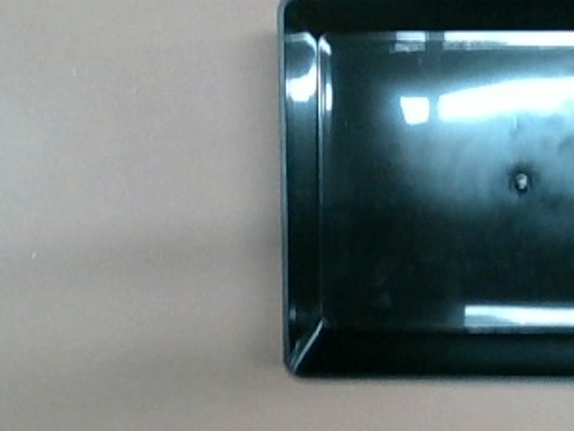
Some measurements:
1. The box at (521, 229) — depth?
21.0 in.
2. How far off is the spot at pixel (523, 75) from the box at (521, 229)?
4.5 in.
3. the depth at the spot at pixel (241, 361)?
22.9 in.
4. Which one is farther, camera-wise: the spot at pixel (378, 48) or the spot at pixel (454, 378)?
The spot at pixel (378, 48).
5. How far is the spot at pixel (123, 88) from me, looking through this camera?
22.7 in.
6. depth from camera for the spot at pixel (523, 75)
20.6 in.
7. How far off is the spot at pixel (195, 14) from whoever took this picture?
22.2 in.
